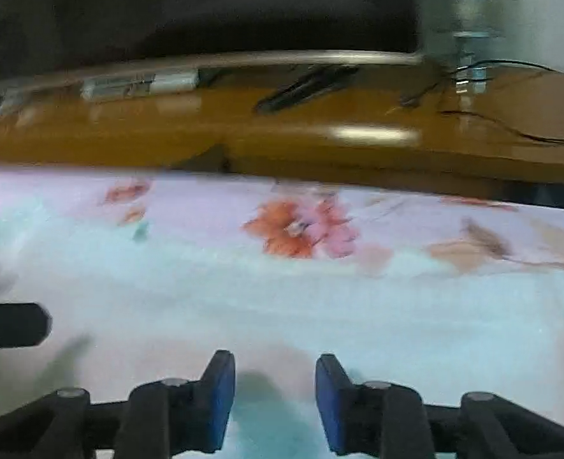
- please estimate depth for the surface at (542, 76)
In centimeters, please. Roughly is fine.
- 73 cm, roughly.
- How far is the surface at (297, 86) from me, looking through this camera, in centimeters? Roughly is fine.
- That's 72 cm.
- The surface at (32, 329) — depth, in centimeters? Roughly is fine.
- Estimated at 18 cm.
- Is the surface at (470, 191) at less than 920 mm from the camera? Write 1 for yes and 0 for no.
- 1
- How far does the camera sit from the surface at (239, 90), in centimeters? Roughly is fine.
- Looks like 79 cm.
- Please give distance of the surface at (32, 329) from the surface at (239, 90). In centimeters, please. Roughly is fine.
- roughly 67 cm
